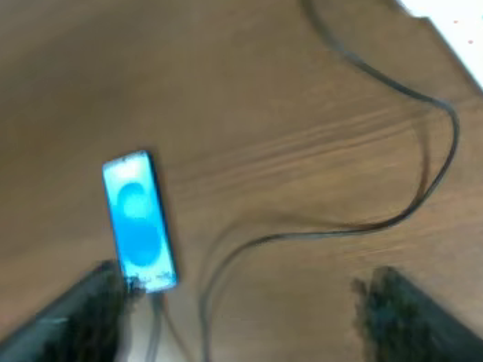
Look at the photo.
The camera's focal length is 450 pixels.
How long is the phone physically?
It's 16.3 cm long.

